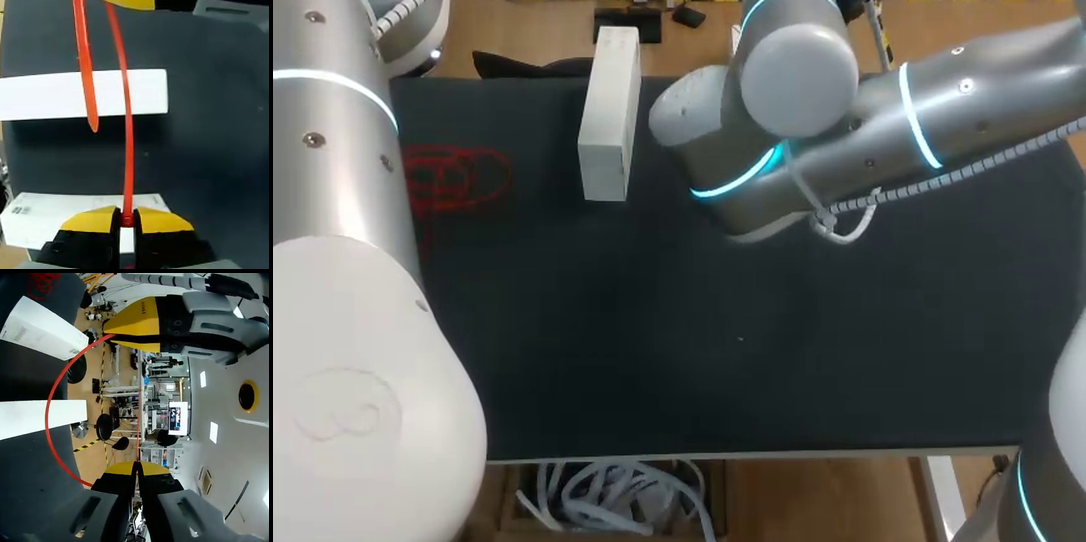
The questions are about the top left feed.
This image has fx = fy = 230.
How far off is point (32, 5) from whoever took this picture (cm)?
36.4

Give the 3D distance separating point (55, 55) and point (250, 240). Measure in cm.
62.8

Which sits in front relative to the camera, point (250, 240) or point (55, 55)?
point (55, 55)

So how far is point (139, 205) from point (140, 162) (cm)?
8.5

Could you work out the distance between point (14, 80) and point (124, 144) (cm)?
22.5

